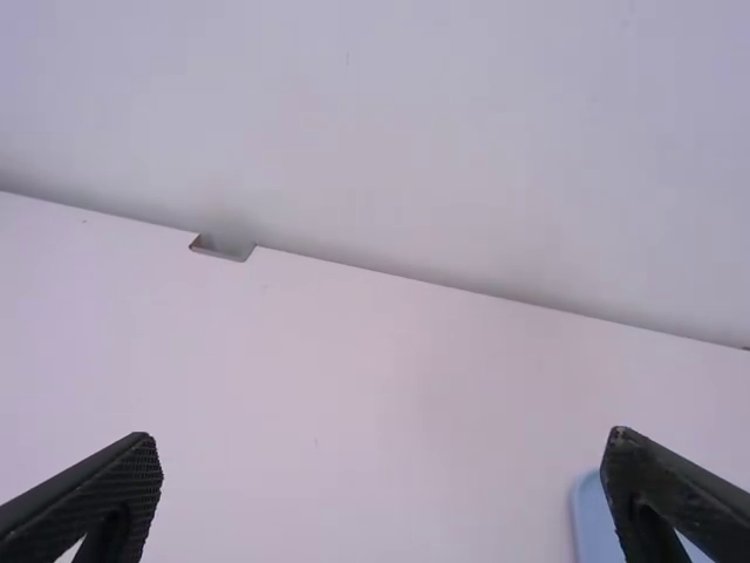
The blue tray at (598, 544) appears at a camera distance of 30.0 cm.
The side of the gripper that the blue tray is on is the right.
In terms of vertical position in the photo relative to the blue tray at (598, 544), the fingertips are further up.
